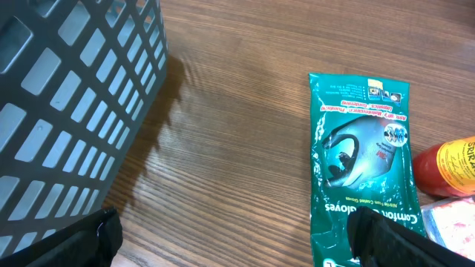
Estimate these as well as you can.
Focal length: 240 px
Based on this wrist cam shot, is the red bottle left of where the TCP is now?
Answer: Nope.
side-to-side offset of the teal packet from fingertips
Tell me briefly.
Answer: About 153 mm to the right, I think.
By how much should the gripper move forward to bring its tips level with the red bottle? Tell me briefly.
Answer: Approximately 150 mm.
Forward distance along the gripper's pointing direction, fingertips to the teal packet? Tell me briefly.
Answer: 189 mm ahead.
